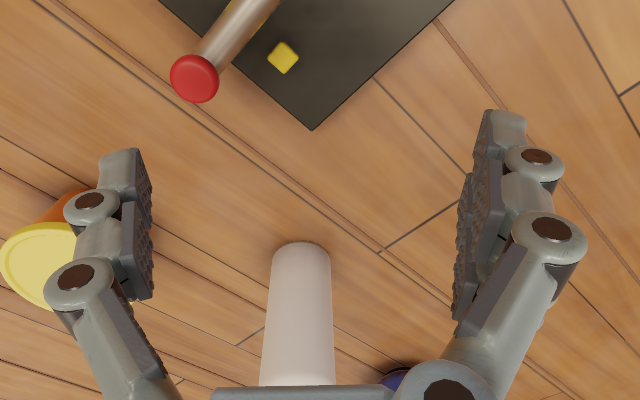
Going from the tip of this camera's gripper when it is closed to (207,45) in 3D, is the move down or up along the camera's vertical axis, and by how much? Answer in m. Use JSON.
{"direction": "up", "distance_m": 0.075}

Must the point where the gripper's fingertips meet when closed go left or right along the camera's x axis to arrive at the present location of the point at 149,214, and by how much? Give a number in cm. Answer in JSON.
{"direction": "left", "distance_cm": 5.3}

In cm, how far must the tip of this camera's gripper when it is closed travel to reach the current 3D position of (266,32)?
14.8

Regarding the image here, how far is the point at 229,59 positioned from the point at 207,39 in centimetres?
1.6

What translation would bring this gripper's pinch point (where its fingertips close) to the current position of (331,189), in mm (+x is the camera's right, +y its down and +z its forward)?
(15, 3, 205)

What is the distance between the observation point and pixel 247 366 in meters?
0.542

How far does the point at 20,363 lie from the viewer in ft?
1.738

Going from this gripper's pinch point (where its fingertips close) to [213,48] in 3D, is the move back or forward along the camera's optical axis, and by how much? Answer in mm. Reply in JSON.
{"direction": "forward", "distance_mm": 76}

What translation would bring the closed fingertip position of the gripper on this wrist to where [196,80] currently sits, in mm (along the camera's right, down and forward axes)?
(-67, -56, 79)

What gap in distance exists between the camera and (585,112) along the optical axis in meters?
0.305

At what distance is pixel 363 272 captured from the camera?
421 mm

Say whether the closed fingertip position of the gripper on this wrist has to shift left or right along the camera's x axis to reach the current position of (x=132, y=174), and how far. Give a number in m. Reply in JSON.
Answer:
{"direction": "left", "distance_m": 0.056}

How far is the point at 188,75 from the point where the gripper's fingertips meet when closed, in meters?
0.120

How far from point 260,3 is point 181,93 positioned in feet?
0.225

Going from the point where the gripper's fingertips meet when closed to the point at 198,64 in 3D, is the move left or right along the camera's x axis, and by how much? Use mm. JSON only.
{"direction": "left", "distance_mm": 64}

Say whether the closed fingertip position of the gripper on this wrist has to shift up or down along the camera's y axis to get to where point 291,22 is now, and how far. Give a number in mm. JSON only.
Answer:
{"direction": "up", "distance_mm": 101}

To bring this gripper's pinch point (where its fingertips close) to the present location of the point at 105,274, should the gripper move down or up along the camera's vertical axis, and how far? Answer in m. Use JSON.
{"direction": "down", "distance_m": 0.030}

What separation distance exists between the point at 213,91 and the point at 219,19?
0.128ft

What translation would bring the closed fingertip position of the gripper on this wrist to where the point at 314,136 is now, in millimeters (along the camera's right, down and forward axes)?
(0, -39, 170)

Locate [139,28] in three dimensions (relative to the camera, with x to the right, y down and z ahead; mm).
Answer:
(-121, -115, 262)
